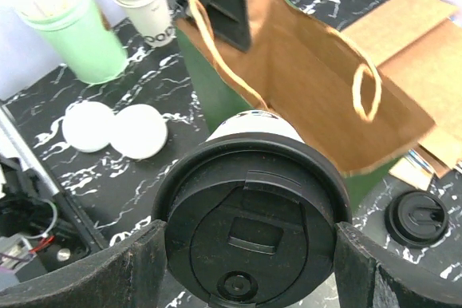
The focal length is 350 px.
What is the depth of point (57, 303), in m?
0.067
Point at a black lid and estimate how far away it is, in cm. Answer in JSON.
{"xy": [416, 213], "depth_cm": 50.5}
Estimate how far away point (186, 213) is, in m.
0.133
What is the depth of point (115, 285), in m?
0.093
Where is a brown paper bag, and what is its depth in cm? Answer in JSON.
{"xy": [270, 77], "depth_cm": 44.8}
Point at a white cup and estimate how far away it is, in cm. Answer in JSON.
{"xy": [155, 29], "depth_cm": 63.1}
